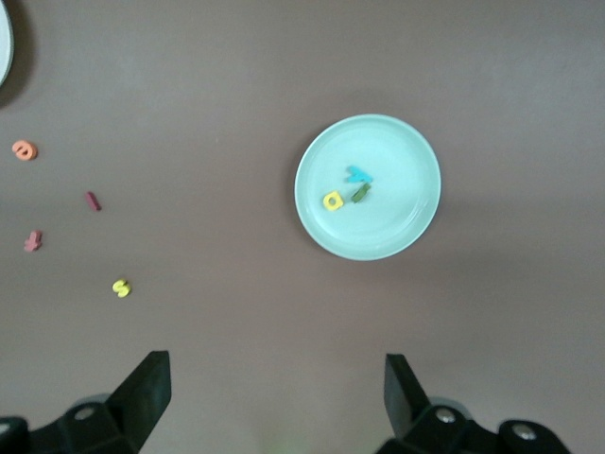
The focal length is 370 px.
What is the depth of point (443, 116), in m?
0.496
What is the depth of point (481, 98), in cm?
48.9
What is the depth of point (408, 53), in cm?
47.5
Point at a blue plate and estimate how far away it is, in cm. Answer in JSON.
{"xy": [372, 229], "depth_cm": 53.3}
